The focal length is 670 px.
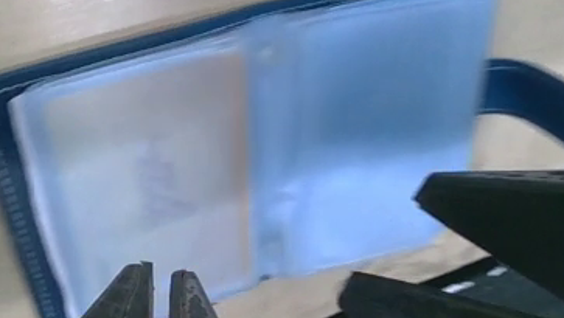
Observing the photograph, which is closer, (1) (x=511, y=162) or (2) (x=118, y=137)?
(2) (x=118, y=137)

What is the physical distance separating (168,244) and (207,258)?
0.67 inches

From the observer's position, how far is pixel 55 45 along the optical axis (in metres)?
0.160

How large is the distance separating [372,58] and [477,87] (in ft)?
0.140

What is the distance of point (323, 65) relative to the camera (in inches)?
7.64

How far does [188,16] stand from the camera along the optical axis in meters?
0.174

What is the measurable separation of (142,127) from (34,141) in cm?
3.0

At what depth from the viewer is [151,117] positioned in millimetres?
184

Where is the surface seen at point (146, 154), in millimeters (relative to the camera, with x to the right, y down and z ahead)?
(-39, -1, 189)

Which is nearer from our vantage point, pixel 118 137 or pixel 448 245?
pixel 118 137

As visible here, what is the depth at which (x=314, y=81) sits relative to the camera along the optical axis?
195mm

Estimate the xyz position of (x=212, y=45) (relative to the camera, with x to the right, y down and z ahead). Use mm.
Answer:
(-20, -31, 182)

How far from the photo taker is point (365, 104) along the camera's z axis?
0.677 feet

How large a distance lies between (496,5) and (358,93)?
2.35 inches

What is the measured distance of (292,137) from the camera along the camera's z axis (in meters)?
0.203

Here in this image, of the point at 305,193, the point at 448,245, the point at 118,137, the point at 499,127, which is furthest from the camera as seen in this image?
the point at 448,245

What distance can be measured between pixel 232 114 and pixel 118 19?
0.047 meters

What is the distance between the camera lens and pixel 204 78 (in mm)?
186

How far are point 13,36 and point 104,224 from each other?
0.065 m

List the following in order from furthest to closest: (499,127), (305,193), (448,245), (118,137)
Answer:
(448,245) > (499,127) > (305,193) > (118,137)

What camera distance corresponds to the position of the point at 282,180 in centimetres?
21.2

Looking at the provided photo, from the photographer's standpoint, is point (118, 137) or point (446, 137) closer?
point (118, 137)

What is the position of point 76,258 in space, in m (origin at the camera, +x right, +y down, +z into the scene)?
(-0.063, 0.030, 0.196)
